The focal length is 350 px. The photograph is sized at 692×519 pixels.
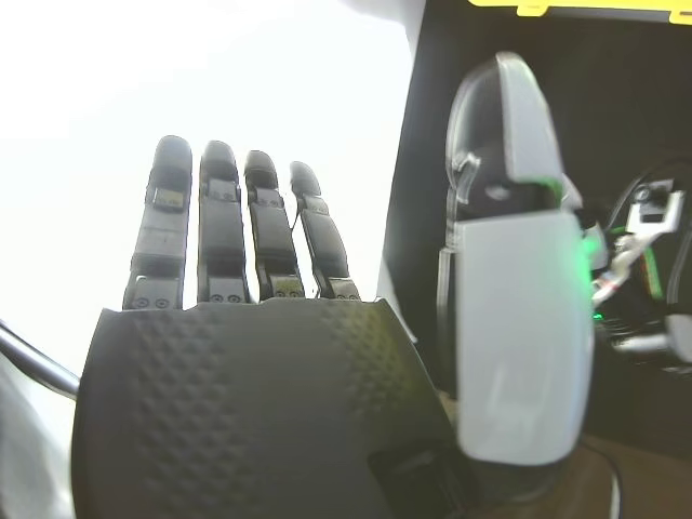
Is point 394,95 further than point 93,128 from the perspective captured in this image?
Yes

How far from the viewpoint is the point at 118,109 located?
31.6 centimetres

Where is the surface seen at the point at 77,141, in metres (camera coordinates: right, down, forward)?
(-0.252, -0.119, 0.306)

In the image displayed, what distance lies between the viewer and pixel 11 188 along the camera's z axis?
290mm

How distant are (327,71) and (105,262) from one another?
1.103 ft

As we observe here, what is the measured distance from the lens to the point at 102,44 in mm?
293

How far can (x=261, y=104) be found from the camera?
38.8cm

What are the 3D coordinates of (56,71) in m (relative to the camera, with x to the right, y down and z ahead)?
(-0.254, -0.171, 0.282)

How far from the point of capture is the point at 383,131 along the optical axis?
496mm

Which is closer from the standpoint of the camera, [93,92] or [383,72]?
[93,92]

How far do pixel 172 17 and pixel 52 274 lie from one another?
0.903 ft

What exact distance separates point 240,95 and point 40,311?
0.304m

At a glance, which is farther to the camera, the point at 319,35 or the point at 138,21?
the point at 319,35

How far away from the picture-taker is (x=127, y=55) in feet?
1.002

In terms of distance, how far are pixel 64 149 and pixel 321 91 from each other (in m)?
0.282

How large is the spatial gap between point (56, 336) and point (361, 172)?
42.0 centimetres

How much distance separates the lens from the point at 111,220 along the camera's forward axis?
34.1cm

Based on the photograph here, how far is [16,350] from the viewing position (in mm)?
325

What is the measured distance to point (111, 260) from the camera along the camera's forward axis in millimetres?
352

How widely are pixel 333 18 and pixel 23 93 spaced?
32.6 cm

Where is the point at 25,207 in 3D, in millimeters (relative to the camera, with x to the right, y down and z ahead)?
(-297, -57, 300)
